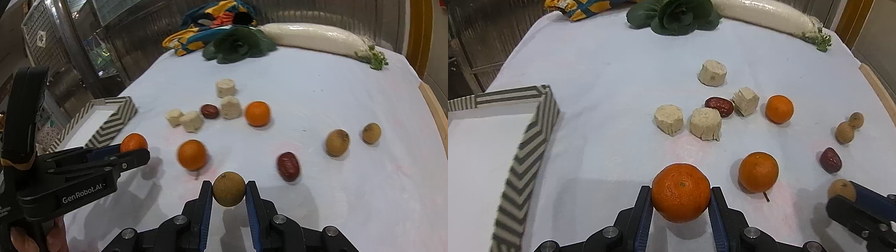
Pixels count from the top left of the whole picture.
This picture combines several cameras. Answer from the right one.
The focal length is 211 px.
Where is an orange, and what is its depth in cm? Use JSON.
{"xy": [681, 197], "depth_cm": 10.4}
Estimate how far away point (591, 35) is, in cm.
30.9
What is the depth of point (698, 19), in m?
0.341
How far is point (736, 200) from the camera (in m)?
0.160
